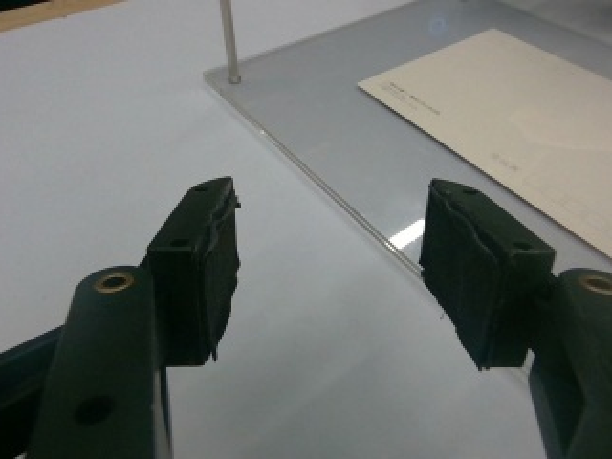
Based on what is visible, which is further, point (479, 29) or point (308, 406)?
point (479, 29)

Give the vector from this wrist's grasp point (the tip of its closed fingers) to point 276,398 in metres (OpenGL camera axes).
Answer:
(-0.014, -0.061, -0.031)

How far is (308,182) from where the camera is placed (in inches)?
8.15

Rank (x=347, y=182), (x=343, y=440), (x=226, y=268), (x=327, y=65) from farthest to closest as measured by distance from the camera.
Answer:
(x=327, y=65) > (x=347, y=182) > (x=343, y=440) > (x=226, y=268)

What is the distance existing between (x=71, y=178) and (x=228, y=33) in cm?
11.9

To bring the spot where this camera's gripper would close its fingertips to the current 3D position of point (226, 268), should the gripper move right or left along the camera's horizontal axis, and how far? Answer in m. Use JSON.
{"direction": "left", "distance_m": 0.022}

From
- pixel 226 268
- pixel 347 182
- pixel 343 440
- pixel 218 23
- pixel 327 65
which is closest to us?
pixel 226 268

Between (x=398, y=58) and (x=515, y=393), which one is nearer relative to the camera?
(x=515, y=393)

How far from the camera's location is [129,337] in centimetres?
6.1

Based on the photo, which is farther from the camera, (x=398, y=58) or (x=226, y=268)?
(x=398, y=58)

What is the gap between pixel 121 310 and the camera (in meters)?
0.067

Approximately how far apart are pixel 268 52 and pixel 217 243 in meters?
0.241

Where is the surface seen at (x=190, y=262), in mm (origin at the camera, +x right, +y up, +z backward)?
(-21, -6, -77)

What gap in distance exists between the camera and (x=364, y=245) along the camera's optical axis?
0.182 meters

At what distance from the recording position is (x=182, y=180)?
208 mm

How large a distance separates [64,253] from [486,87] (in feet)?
0.836

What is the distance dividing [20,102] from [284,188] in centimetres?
18.2

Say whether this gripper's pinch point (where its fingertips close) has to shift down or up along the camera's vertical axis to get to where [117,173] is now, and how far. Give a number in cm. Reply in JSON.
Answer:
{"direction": "up", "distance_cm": 2.4}

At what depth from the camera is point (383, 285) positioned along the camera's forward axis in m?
0.168

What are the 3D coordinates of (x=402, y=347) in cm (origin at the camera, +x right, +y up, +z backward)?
(3.5, -4.3, -15.1)

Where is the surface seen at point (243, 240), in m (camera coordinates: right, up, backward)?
(-0.028, -0.005, -0.184)

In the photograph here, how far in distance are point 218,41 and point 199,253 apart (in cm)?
26.9

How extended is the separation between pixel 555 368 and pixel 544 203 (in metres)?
0.152

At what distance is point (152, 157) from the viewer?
219 millimetres

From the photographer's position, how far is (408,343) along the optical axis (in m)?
0.152

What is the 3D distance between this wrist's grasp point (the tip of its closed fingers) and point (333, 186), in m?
0.099

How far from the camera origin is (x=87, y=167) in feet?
0.705
